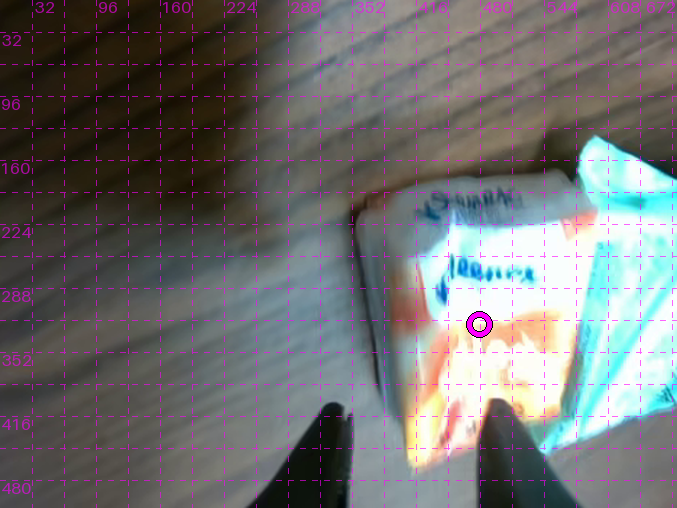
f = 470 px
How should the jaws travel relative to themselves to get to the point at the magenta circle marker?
0.017 m to the right, 0.012 m up, 0.019 m forward.
